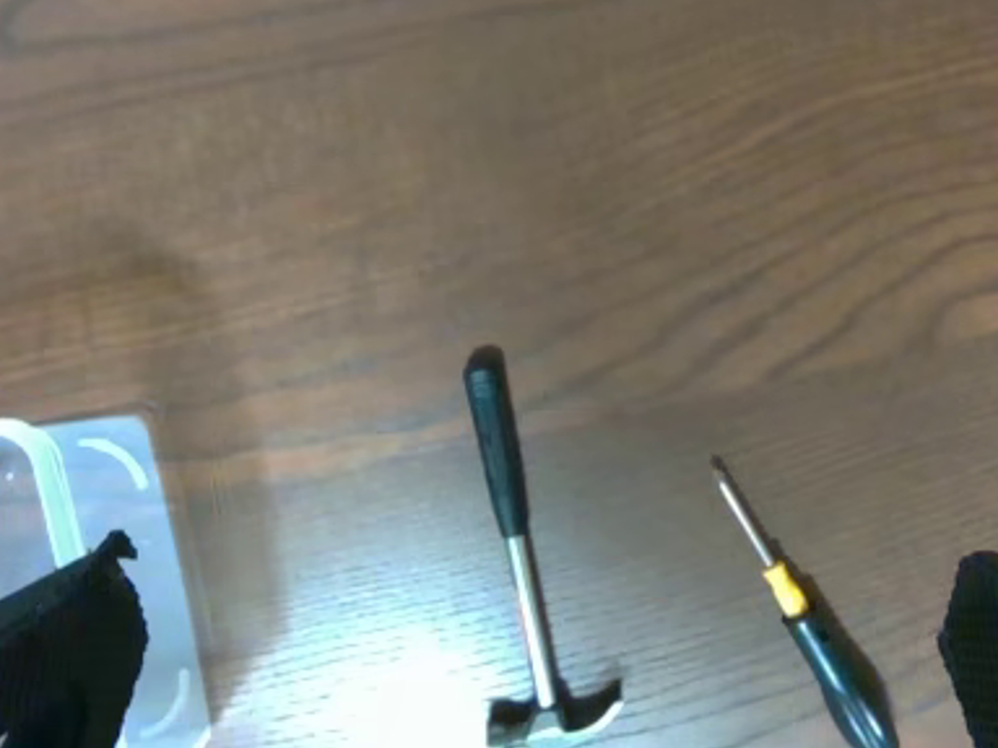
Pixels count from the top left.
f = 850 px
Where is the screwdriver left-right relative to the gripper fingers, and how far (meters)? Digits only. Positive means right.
0.146
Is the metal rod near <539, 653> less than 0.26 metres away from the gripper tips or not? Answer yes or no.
no
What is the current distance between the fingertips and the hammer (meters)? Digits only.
0.335
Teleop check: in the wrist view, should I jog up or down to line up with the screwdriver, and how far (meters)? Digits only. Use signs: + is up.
-0.252
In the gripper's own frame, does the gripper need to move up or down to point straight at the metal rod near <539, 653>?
down
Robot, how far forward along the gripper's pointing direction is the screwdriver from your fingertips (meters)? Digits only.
0.195
